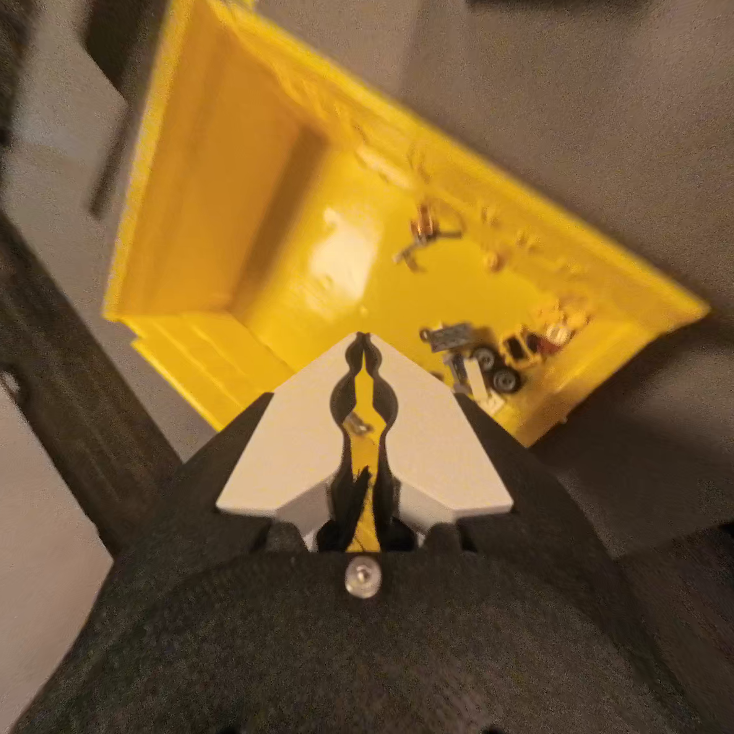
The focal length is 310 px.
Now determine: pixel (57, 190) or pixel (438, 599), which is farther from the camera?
pixel (57, 190)

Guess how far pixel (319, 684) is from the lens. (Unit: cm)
4.0

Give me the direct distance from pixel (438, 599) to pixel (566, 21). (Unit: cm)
29.1

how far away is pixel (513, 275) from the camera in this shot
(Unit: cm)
21.6

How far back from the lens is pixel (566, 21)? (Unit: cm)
17.9

